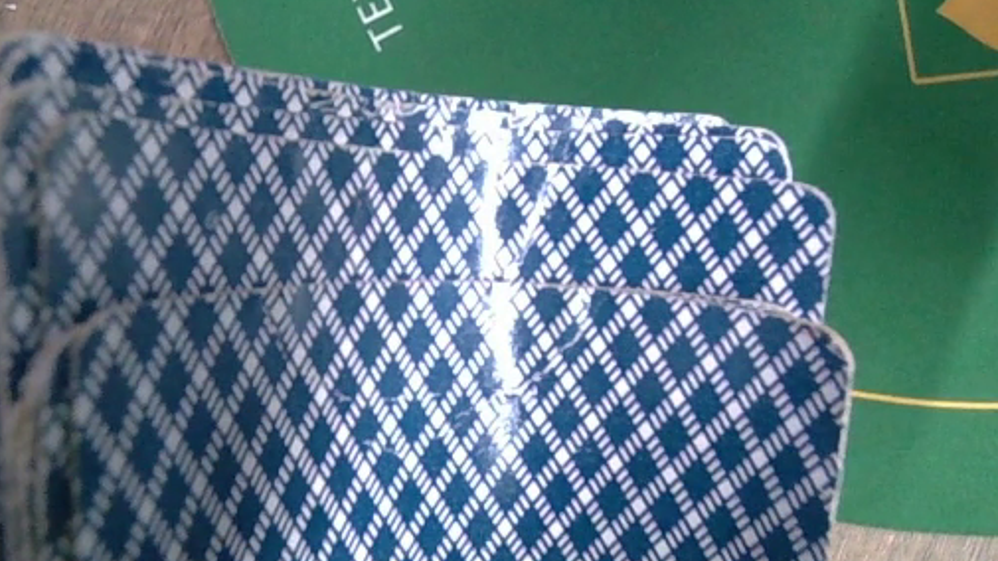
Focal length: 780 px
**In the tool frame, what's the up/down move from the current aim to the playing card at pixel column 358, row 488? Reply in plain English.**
In the gripper frame, the vertical correction needed to align with the playing card at pixel column 358, row 488 is 3.0 cm up.

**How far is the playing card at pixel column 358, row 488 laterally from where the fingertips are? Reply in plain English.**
Laterally, the playing card at pixel column 358, row 488 lies away from the gripper tips by 0.8 cm to the left.

